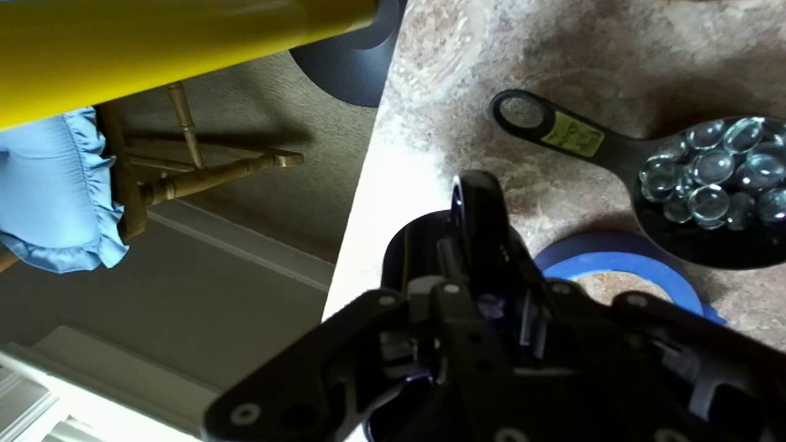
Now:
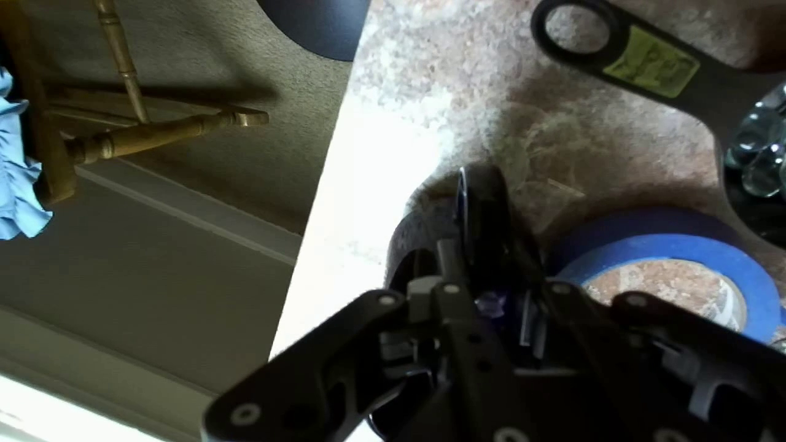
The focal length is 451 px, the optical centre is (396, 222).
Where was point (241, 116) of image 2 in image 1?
[280, 158]
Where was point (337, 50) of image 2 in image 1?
[363, 98]
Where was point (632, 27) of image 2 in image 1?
[557, 112]
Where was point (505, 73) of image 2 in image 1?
[482, 137]
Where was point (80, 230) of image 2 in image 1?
[141, 262]
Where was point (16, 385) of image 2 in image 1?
[92, 397]
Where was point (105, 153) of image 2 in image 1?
[169, 195]
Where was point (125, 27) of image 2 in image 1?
[181, 85]
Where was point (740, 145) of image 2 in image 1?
[654, 185]
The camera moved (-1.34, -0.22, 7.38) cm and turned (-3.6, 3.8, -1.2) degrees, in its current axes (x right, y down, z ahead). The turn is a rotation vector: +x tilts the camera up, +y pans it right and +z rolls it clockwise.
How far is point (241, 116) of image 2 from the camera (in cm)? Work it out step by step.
In image 1: (280, 158)
Lens distortion: small
Without the rotation = (280, 158) rotated by (3.6, -3.8, 1.2) degrees = (248, 124)
Parallax in y = 124 - 116 = 8 px, too small to triangulate
Depth by eye ≈ 77.9 cm
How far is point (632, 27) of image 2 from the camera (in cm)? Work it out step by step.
In image 1: (557, 112)
Lens distortion: small
Without the rotation = (557, 112) rotated by (3.6, -3.8, 1.2) degrees = (529, 87)
Parallax in x = 529 - 632 = -103 px
Pixels from centre = 529 - 396 = 133 px
Depth = (focal length · move right - pixels from centre · move ahead) / parallax = (451 · (-1.34) - 133 · 7.38) / (-103) = (-604.34 - 981.54) / (-103) = -1585.88 / (-103) = 15.4 cm
